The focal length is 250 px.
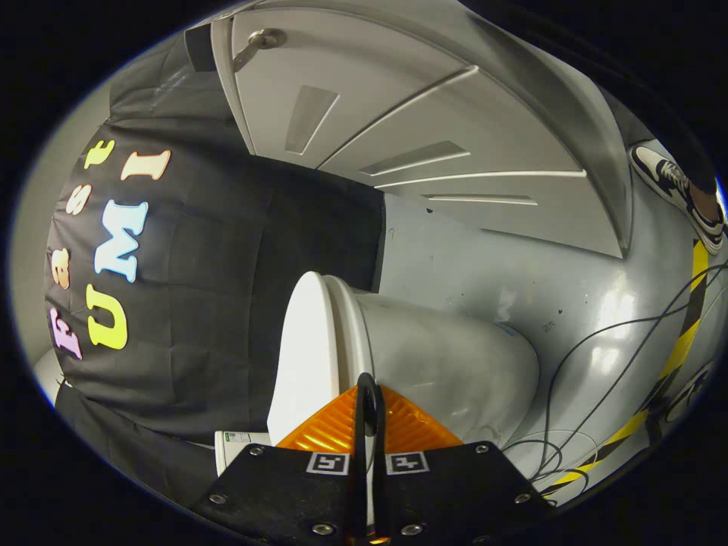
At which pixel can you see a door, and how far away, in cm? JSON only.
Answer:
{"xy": [414, 113], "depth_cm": 12.6}

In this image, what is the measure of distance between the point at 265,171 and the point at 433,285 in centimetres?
83.4

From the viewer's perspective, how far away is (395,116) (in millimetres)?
138

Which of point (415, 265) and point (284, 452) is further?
point (415, 265)

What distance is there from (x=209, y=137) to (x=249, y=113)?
94.5 cm

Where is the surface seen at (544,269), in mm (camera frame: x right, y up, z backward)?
(342, 12, -383)

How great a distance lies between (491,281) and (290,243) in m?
0.743

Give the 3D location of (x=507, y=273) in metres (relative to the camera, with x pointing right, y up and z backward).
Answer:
(0.300, 0.002, -0.460)

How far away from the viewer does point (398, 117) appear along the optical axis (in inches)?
5.46

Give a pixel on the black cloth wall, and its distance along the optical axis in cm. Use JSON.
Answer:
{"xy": [224, 249], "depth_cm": 84.8}

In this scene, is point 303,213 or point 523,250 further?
point 303,213

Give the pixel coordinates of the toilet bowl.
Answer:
(444, 364)

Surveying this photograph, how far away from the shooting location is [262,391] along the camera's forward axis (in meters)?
0.901

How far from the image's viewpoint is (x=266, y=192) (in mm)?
904

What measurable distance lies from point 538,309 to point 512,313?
6.2cm

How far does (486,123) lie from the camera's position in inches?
4.22

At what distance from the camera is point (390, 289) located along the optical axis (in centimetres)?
83.9

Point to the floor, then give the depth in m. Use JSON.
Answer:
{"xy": [565, 296], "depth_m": 0.337}

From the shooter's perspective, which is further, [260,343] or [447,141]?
[260,343]

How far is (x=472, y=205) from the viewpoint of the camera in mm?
320

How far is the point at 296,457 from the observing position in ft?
0.202
